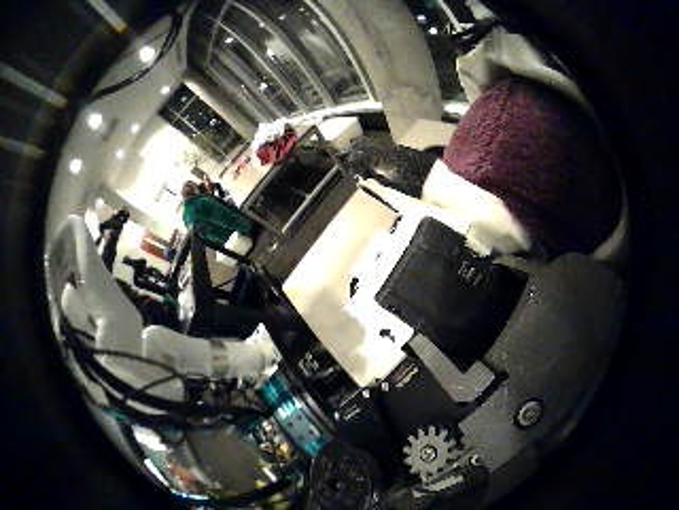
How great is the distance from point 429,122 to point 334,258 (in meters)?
0.72

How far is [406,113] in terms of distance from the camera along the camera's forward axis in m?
1.02

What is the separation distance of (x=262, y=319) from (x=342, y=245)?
1.597ft

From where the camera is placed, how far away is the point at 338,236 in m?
0.51

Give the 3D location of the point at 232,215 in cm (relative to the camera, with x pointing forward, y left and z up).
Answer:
(164.5, 123.4, 42.0)

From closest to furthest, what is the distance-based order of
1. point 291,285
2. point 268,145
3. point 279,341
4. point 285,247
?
1. point 279,341
2. point 291,285
3. point 268,145
4. point 285,247

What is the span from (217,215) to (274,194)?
90.1cm

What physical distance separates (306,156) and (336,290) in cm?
250.2

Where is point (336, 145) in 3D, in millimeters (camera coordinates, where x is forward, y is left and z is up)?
(1583, 9, 1184)

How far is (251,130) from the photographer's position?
4.47 metres

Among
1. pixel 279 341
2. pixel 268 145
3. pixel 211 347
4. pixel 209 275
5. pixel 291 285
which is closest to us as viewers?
pixel 211 347

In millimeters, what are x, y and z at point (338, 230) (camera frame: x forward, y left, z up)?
(517, -4, 68)

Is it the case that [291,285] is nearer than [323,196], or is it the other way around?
[291,285]

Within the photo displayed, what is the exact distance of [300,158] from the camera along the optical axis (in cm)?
236.2

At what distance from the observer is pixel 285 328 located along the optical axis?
2.468 ft

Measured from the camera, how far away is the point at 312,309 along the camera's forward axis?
44.7 cm

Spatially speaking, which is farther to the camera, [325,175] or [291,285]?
[325,175]

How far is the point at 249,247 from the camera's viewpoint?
185.3 cm

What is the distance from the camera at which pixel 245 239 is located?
1761 mm

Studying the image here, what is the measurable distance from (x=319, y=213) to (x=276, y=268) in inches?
28.38

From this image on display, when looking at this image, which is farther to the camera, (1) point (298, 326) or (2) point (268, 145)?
(2) point (268, 145)

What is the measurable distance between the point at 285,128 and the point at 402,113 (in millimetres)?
1036

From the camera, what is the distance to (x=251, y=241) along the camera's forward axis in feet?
6.07
